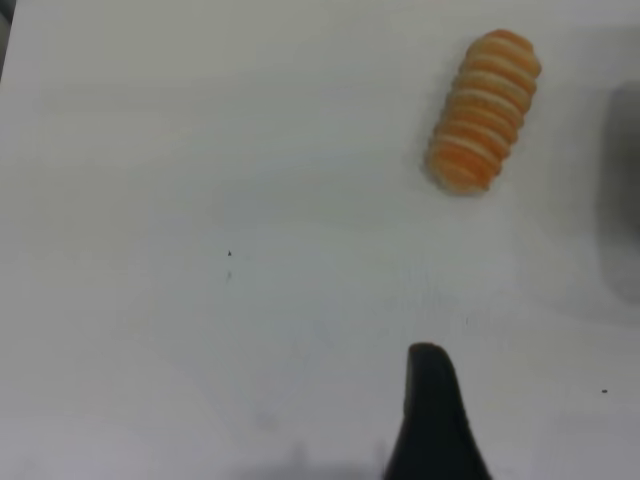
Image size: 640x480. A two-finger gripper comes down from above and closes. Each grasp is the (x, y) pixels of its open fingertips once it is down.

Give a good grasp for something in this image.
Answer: [[433, 101], [533, 134]]

